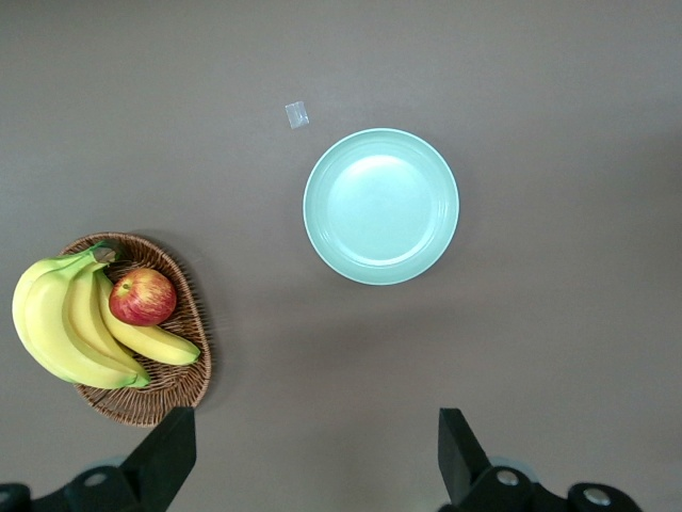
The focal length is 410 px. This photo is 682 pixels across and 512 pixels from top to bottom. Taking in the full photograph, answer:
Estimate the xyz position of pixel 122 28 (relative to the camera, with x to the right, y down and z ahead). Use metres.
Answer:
(-0.278, -0.290, 0.512)

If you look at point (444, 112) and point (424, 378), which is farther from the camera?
point (424, 378)

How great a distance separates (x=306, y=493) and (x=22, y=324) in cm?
44.4

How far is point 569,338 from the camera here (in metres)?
0.570

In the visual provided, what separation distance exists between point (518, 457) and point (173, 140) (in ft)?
2.147

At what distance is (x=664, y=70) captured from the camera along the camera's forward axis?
505 mm

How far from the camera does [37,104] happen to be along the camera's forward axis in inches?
20.88

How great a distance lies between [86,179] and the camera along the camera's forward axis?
0.547 meters

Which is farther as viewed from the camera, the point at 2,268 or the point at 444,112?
the point at 2,268

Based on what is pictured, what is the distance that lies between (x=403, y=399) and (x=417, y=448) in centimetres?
8.1

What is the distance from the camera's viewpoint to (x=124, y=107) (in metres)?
0.529

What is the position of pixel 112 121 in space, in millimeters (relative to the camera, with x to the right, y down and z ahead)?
(-301, -181, 532)

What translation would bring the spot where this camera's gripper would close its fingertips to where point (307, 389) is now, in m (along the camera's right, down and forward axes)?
(-0.042, 0.122, 0.424)

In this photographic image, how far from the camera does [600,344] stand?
22.46 inches

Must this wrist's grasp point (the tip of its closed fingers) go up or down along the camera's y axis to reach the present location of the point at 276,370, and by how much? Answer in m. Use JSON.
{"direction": "down", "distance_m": 0.094}

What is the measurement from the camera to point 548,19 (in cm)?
49.8

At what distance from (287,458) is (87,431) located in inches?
11.84

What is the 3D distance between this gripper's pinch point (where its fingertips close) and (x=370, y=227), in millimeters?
397

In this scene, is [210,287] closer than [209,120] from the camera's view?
No

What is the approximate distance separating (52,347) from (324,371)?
32.9 cm

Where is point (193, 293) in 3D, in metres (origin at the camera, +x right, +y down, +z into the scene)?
(-0.208, 0.046, 0.568)

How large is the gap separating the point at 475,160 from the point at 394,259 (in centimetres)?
16.5

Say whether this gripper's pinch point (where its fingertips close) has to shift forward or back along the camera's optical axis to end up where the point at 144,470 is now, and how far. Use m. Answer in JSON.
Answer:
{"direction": "back", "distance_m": 0.050}

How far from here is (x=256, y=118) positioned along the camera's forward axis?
20.77 inches

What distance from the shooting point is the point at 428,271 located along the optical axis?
0.558m
